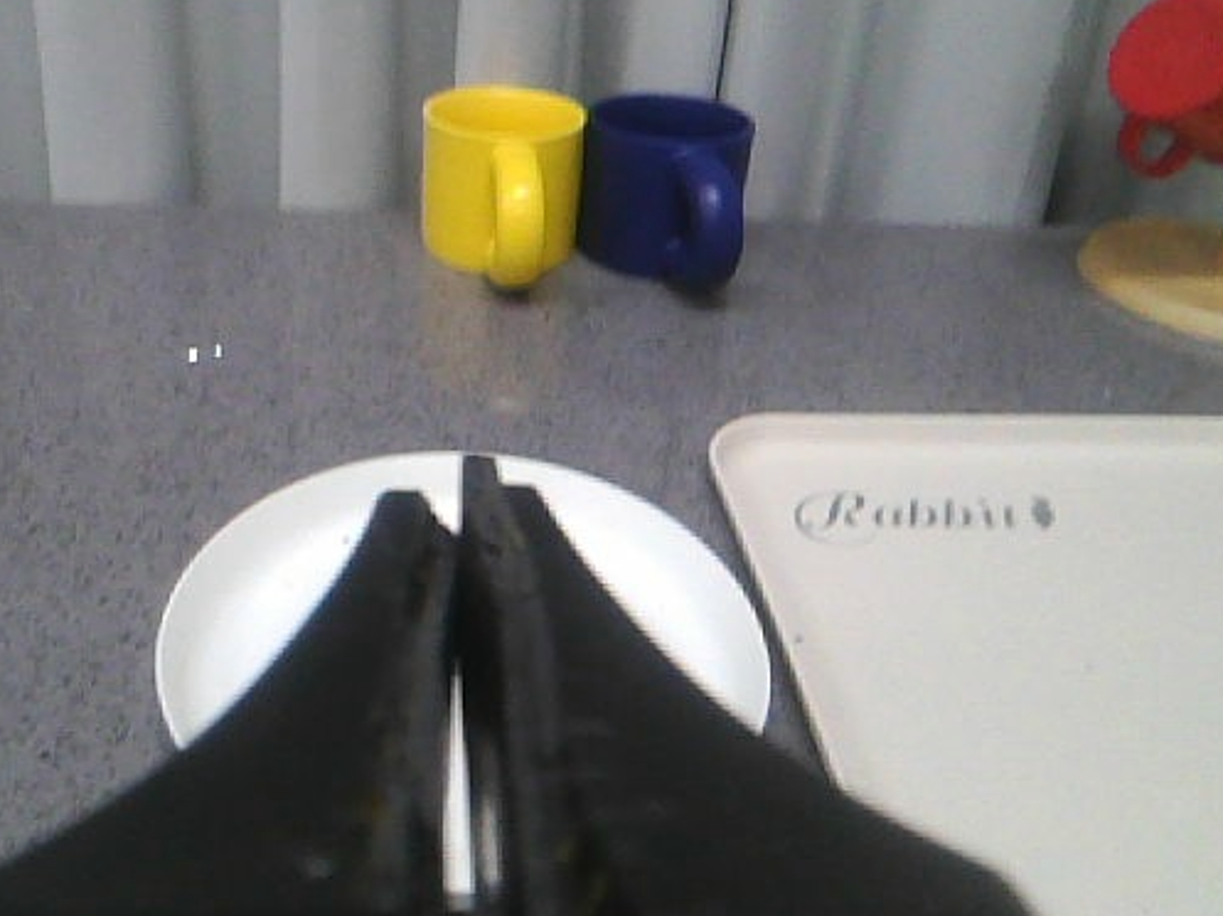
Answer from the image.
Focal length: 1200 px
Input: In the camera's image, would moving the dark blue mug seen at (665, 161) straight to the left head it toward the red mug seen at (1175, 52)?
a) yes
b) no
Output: b
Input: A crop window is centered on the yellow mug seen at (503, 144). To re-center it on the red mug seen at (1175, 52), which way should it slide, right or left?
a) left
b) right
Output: b
